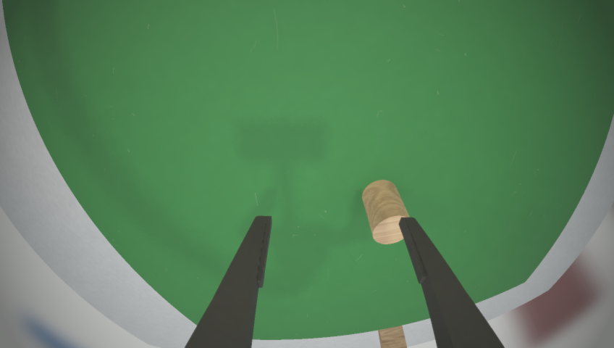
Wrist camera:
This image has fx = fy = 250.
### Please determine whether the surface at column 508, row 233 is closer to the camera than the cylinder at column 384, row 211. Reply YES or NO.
NO

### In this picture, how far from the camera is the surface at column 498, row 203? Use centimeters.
around 24.6 centimeters

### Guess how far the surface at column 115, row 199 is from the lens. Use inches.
around 9.1 inches

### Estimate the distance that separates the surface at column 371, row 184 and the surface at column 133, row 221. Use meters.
around 0.284 meters

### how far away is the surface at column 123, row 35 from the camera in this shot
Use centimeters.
around 13.5 centimeters

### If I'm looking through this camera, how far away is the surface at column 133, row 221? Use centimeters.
around 25.1 centimeters

